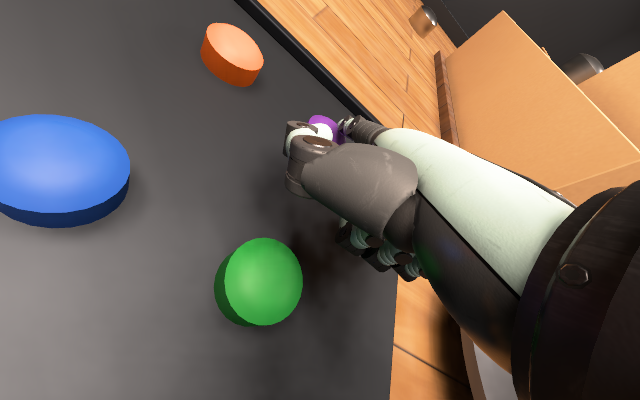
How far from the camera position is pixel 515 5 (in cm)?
132.2

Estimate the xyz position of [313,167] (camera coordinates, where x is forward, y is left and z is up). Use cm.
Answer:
(9.0, 0.2, 1.2)

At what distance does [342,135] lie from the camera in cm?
20.4

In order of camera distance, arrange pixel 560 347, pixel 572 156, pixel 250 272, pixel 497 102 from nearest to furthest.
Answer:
pixel 560 347
pixel 250 272
pixel 572 156
pixel 497 102

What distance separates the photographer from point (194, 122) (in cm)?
14.4

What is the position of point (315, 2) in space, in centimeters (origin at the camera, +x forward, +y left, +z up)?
(43.4, 0.8, 35.1)

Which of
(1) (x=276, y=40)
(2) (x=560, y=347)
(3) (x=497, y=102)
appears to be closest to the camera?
(2) (x=560, y=347)

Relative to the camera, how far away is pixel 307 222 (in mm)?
165

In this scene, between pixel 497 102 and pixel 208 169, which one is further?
pixel 497 102

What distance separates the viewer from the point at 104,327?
0.088m

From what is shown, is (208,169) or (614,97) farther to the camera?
(614,97)

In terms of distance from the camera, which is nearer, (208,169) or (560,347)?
(560,347)

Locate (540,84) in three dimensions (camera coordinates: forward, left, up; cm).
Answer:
(43.5, -39.3, 20.6)

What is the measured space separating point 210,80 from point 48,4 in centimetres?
7.7

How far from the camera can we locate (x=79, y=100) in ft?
0.371

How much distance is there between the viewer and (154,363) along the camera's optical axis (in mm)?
92

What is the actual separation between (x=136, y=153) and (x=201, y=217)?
4.3cm

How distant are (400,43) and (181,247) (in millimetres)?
785

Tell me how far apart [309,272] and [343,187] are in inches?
3.35

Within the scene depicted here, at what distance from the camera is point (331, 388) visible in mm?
129

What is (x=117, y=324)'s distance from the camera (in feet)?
0.298

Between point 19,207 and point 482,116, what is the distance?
0.636 metres

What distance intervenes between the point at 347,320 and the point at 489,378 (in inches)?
5.87
